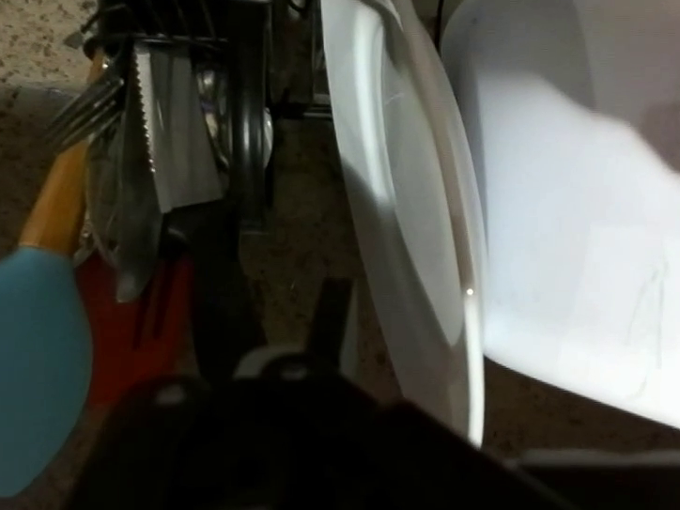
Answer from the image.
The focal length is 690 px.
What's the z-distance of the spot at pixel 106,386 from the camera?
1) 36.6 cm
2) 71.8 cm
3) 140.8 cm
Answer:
1
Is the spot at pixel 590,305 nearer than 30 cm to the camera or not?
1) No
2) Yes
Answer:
2
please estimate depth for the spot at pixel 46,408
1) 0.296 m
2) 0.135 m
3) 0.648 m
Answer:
1
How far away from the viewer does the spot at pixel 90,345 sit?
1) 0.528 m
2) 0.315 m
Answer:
2
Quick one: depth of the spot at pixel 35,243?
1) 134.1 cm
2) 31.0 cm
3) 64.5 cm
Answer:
2
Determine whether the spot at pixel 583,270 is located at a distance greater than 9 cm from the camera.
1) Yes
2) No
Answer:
1
